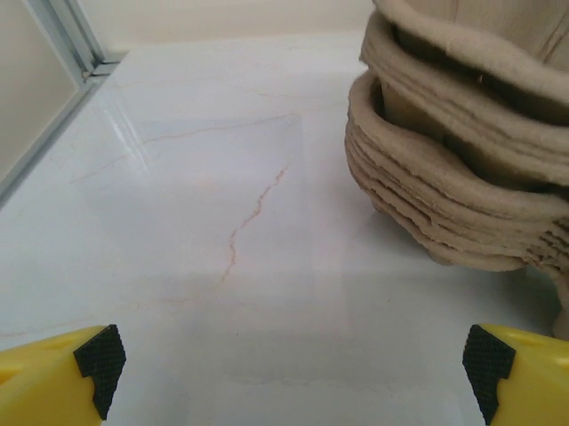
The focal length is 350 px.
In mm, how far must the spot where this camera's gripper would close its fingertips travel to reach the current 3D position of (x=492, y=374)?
49

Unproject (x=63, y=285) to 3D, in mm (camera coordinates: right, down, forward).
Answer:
(-130, 43, 204)

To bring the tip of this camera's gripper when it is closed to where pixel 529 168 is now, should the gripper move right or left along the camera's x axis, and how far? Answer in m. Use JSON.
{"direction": "right", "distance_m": 0.069}

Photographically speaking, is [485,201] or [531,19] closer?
[485,201]

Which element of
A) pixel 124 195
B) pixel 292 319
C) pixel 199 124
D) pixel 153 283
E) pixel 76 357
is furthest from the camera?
pixel 199 124

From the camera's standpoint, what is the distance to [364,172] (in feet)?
0.527

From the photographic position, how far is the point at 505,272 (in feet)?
0.592

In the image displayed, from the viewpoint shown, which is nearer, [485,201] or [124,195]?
[485,201]

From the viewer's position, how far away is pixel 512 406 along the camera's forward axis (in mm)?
75

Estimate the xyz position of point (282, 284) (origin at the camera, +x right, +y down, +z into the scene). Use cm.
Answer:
(-0.1, 3.9, 18.9)

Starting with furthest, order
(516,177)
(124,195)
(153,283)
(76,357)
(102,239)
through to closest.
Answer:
(124,195)
(102,239)
(153,283)
(516,177)
(76,357)

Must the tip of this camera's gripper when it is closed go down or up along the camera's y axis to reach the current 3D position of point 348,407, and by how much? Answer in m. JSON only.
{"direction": "down", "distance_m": 0.049}

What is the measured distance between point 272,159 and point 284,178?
0.023 metres

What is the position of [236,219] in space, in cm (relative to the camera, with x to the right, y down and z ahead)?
(-3.1, 0.5, 22.3)

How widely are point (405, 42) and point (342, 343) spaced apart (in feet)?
0.427

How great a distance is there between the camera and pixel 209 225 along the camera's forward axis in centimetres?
22.2

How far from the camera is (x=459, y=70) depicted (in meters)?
0.108

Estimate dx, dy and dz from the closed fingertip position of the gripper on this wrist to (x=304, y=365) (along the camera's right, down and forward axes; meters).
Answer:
(0.007, 0.036, 0.068)

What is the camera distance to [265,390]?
15.6 cm

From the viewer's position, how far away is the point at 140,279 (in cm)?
20.1

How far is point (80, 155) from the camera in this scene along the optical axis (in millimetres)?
285

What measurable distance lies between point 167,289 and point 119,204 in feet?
0.278

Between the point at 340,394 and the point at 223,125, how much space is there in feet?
0.725

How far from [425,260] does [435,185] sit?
0.077m

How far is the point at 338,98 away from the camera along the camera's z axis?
30.3cm

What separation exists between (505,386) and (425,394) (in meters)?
0.082

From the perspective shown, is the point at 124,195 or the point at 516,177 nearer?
the point at 516,177
